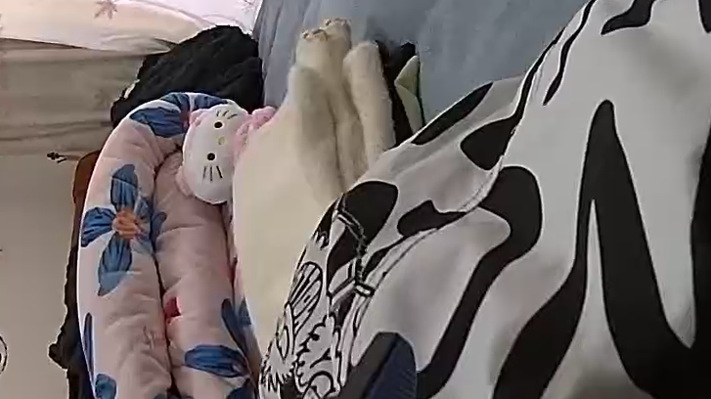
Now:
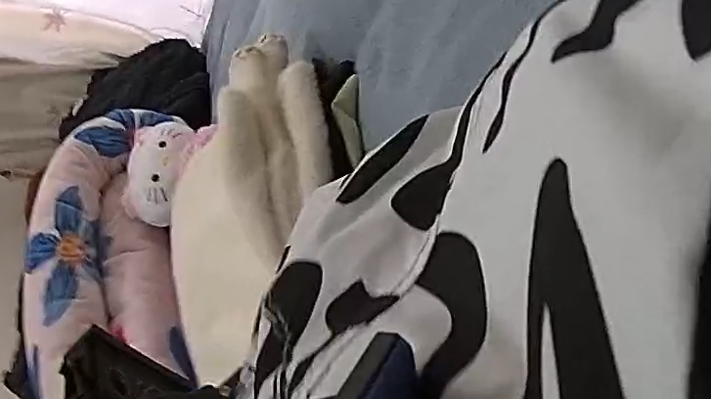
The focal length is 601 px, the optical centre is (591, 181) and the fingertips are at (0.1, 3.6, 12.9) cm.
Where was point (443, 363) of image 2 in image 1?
[501, 255]
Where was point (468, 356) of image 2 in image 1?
[523, 250]
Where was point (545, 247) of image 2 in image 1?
[594, 161]
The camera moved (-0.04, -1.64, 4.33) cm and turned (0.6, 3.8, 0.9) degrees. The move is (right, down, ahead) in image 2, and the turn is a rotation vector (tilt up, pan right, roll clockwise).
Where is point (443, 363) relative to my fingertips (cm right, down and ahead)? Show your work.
In image 1: (501, 255)
Lens distortion: too large to triangulate
Depth by eye ≈ 11.6 cm
Right of the camera ≈ -3.0 cm
Down from the camera ≈ 3.7 cm
From the fingertips = (right, down, depth) - fingertips = (-3.0, 3.7, 11.6) - (0.1, 3.6, 12.9) = (-3.1, 0.1, -1.3) cm
If I closed now, would that point be between the fingertips? maybe
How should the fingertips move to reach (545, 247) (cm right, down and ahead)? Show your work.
In image 1: (594, 161)
Lens distortion: small
With the camera's turn undone = (594, 161) rotated by (-0.6, -3.8, -0.9) degrees = (554, 168)
Disparity in y = 168 - 247 = -79 px
Pixels from centre = 168 - 181 = -13 px
Depth = (focal length * move down - pixels from centre * move ahead) / disparity = (601 * (-1.64) - (-13) * 4.33) / (-79) = (-985.64 - (-56.29)) / (-79) = -929.35 / (-79) = 11.8 cm
Right of the camera = (x - centre x) * depth / focal length = (545 - 591) * 11.8 / 601 = -0.9 cm
Down from the camera = (y - centre y) * depth / focal length = (247 - 181) * 11.8 / 601 = 1.3 cm
From the fingertips = (right, down, depth) - fingertips = (-0.9, 1.3, 11.8) - (0.1, 3.6, 12.9) = (-1.0, -2.3, -1.1) cm
If I closed now, would that point be between the fingertips? no
